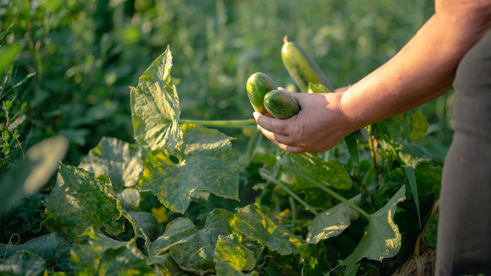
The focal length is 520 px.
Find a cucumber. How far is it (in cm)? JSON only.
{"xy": [303, 67], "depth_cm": 78.2}
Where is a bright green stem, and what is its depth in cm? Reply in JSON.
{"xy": [221, 123], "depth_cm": 76.3}
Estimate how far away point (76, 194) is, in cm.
70.6
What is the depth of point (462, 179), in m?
0.527
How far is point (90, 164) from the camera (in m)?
0.790
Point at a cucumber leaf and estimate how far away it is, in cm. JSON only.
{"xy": [156, 106], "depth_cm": 72.8}
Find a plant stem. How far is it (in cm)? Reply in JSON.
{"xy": [333, 193], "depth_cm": 74.8}
